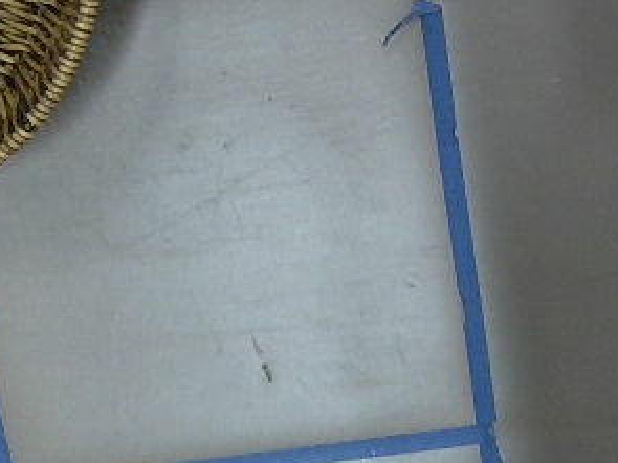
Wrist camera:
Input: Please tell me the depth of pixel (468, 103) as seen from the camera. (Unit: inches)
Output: 16.9 inches, roughly.
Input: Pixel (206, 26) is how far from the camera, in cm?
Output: About 44.1 centimeters.
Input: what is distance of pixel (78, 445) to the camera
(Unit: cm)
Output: Pixel (78, 445) sits about 49.9 centimeters away.
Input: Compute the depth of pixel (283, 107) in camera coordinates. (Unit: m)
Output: Pixel (283, 107) sits about 0.444 meters away.
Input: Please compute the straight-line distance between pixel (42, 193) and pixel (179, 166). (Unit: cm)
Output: Looks like 6.5 centimeters.
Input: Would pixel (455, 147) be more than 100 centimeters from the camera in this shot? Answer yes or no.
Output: No.
